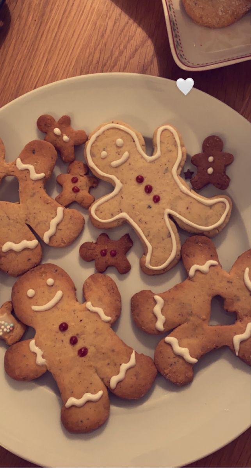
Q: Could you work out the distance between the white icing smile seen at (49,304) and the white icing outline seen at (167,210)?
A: ~0.105 m.
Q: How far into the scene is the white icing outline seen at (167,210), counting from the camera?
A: ~0.402 m.
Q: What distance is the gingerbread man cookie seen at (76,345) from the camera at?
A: ~0.393 m.
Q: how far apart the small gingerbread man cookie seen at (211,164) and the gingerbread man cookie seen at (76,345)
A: ~0.158 m.
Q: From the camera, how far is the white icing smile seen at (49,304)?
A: ~0.396 m.
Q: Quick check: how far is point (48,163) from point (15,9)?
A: ~0.128 m.
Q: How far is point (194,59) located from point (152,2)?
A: ~0.062 m.
